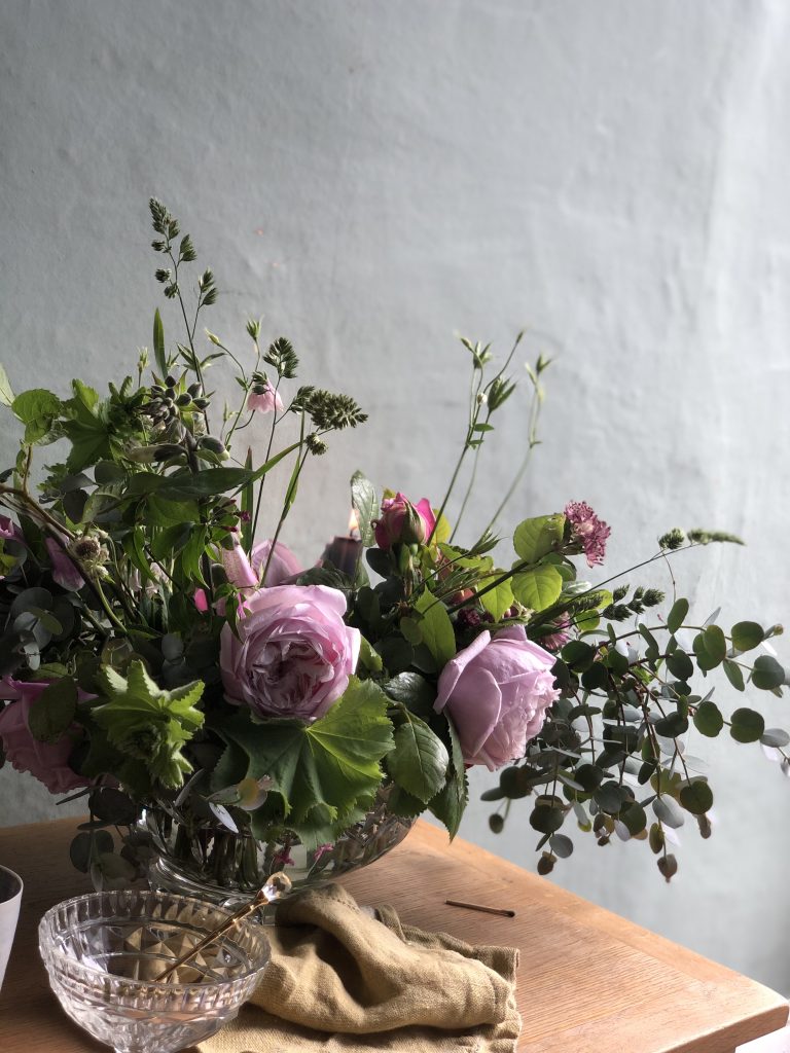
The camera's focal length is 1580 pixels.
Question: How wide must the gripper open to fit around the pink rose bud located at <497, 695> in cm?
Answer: Approx. 9.1 centimeters

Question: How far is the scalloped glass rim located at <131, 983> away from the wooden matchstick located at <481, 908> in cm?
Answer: Approx. 38.9 centimeters

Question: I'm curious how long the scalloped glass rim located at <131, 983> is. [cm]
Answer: Approx. 12.8 centimeters

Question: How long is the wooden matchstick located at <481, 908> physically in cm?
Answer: Approx. 5.4 centimeters

